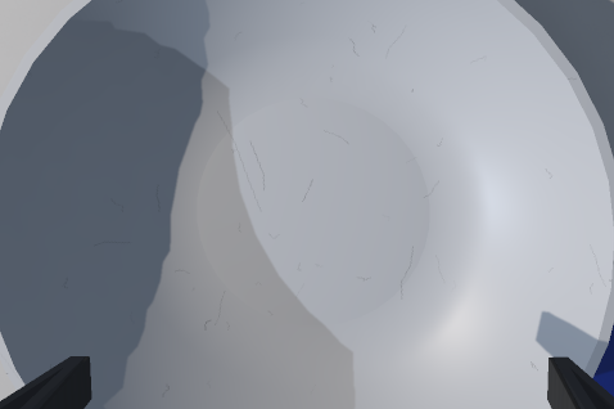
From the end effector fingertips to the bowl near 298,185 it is 10.5 cm.
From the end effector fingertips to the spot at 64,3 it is 15.9 cm.
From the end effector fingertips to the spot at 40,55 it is 11.7 cm.
